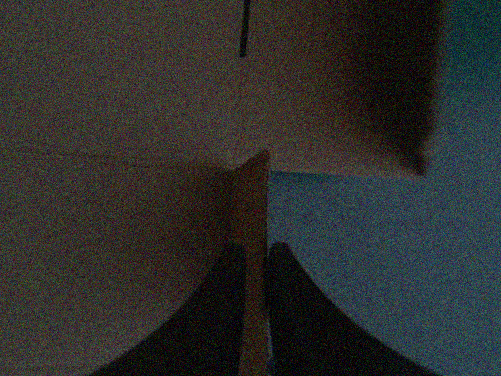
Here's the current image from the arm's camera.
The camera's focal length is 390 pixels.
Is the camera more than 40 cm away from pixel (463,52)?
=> No.
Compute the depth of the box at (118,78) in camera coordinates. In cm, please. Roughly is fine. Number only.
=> 21
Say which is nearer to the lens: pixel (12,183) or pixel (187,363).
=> pixel (187,363)
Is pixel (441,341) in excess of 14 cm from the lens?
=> Yes.
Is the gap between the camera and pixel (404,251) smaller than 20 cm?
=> No.
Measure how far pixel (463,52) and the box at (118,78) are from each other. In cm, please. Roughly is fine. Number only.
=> 24
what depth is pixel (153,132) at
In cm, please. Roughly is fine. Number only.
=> 21
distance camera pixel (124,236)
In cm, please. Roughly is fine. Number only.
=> 20
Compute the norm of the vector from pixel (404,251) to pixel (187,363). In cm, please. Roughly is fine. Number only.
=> 24
